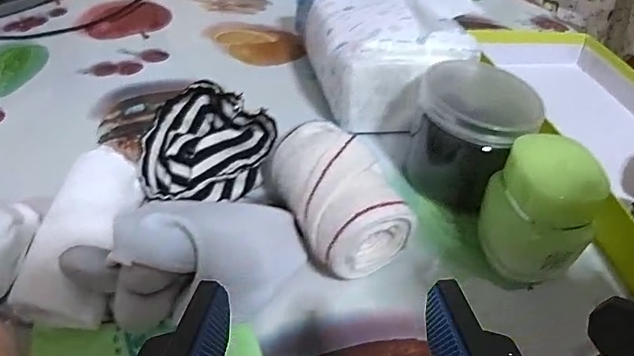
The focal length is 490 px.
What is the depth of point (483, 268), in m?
0.233
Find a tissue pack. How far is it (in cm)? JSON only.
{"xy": [367, 45], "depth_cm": 26.6}
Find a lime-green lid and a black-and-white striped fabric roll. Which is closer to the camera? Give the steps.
Lime-green lid: pixel (555, 180), depth ~ 19.6 cm
Black-and-white striped fabric roll: pixel (205, 148), depth ~ 23.9 cm
Comparison: 19.6 < 23.9
Answer: lime-green lid
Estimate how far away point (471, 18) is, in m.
0.474
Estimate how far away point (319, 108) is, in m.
0.323
